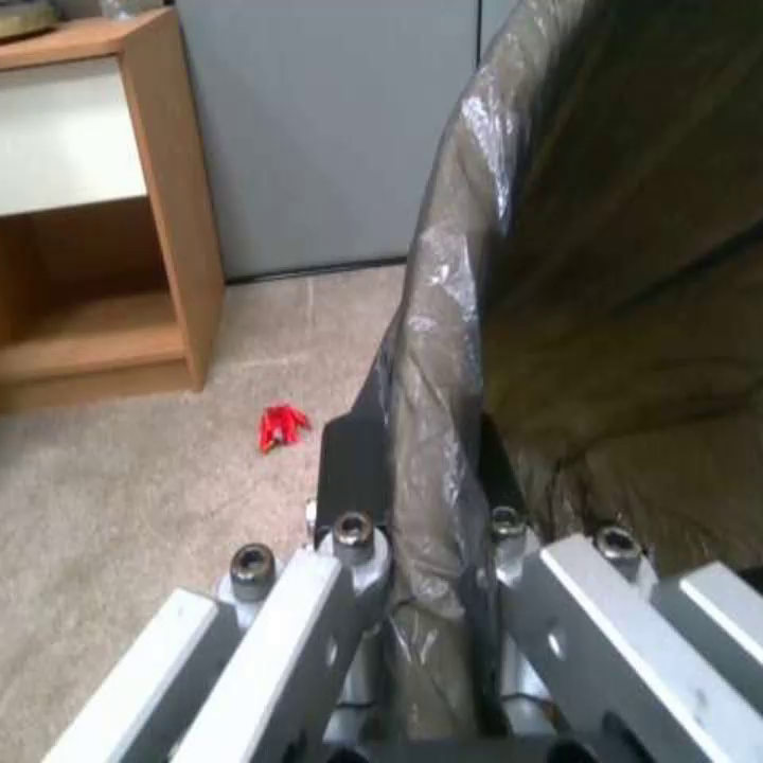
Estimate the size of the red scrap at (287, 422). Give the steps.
True size ≈ 8.1 cm
Opposite edges: (258, 433), (305, 416)
Apparent size = √((305 - 258)² + (433 - 416)²) = 50 px
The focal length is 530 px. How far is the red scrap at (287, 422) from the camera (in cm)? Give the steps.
Distance from the camera = focal length · true size / apparent size = 530 · 8.1 / 50 = 85.9 cm
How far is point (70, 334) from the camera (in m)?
1.00
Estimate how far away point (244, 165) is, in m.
1.12
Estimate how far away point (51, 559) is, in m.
0.73
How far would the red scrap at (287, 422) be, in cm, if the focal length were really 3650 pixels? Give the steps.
Distance from the camera = focal length · true size / apparent size = 3650 · 8.1 / 50 = 591.3 cm
